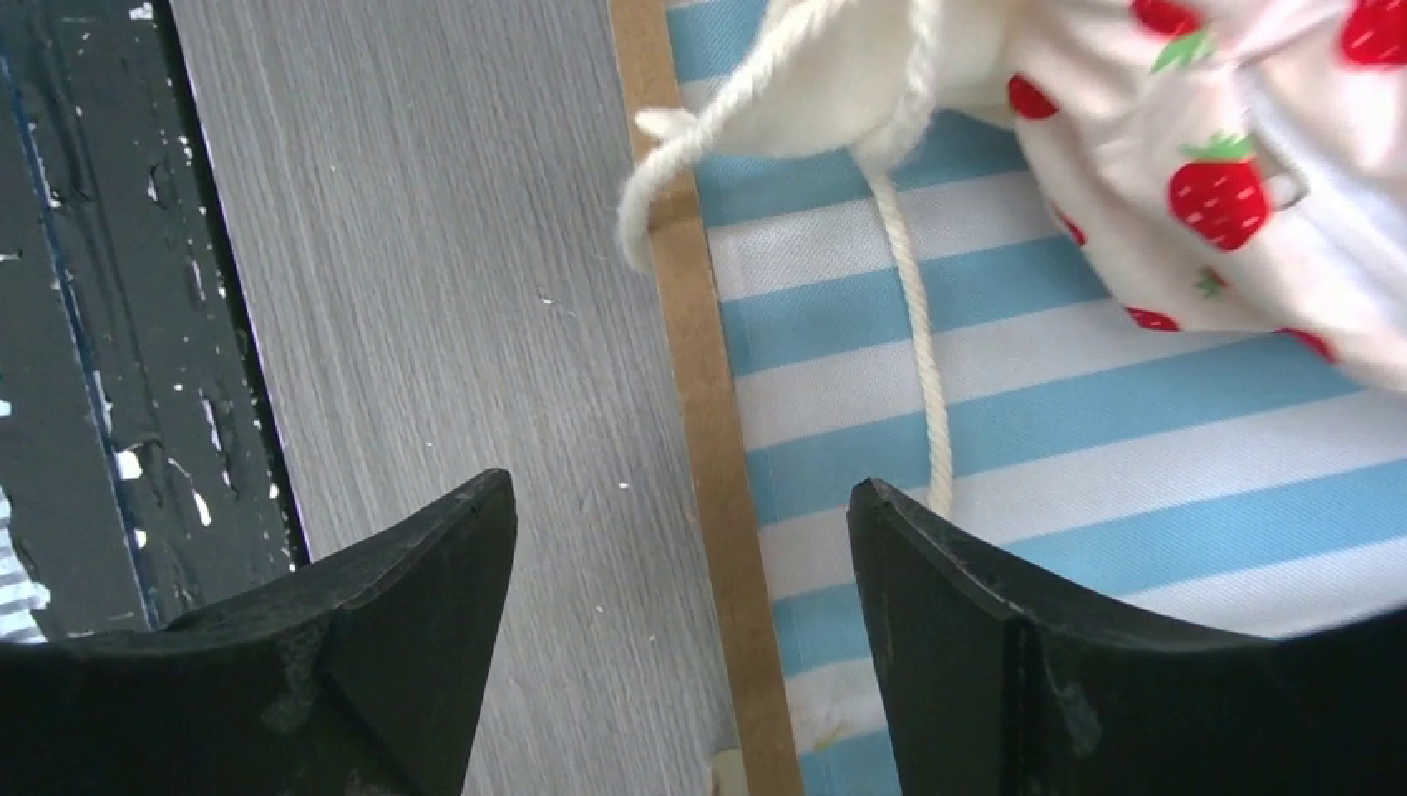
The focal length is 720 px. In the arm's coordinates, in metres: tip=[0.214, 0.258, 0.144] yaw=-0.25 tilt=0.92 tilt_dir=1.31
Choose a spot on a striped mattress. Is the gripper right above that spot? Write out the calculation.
Striped mattress: at (1180, 463)
Going straight down, the gripper lands at: (680, 490)
Offset right in the picture ≈ 0.134 m
Offset up in the picture ≈ 0.005 m
Picture right, in the arm's axes = (cos(yaw), sin(yaw)) = (cos(-0.25), sin(-0.25)) = (0.969, -0.247)
Picture up, in the arm's axes = (-sin(yaw), cos(yaw)) = (0.247, 0.969)
Move = offset right × picture right + offset up × picture up = 0.134 × (0.969, -0.247) + 0.005 × (0.247, 0.969) = (0.131, -0.028) m
Goal = tip + move = (0.214, 0.258) + (0.131, -0.028) = (0.345, 0.230) m
Length of the move = √(0.131² + (-0.028)²) = 0.134 m
Lined up (within 0.02 m)? 0.134 ≥ 0.02, so no
